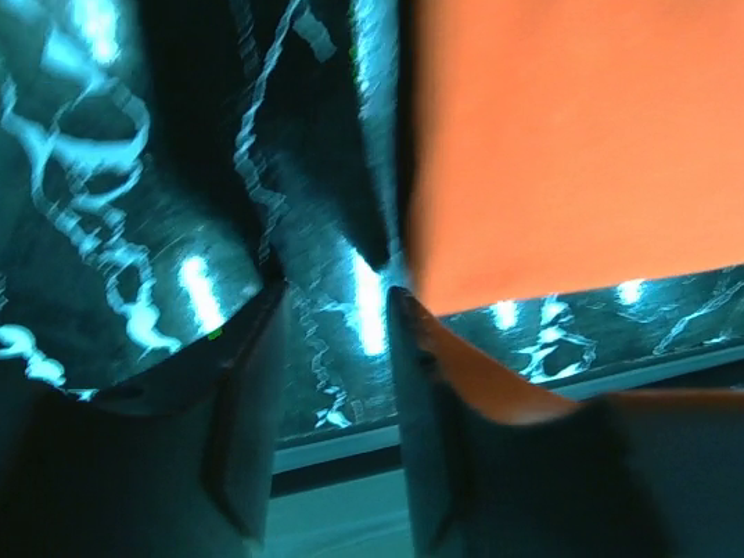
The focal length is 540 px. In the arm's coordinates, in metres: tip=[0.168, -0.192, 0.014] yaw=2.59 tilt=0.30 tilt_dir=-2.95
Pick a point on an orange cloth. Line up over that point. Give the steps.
Orange cloth: pixel (601, 31)
Going straight down, the gripper lands at: (332, 284)
Error right in the image ≈ 0.049 m
Error up in the image ≈ 0.075 m
Image right, in the arm's axes = (cos(yaw), sin(yaw)) = (cos(2.59), sin(2.59)) = (-0.852, 0.524)
Image up, in the arm's axes = (-sin(yaw), cos(yaw)) = (-0.524, -0.852)
Move = error right × image right + error up × image up = 0.049 × (-0.852, 0.524) + 0.075 × (-0.524, -0.852) = (-0.081, -0.038) m
Target = tip + move = (0.168, -0.192) + (-0.081, -0.038) = (0.087, -0.230) m
Length of the move = √((-0.081)² + (-0.038)²) = 0.089 m
Lined up before moving (within 0.02 m)? 0.089 ≥ 0.02, so no
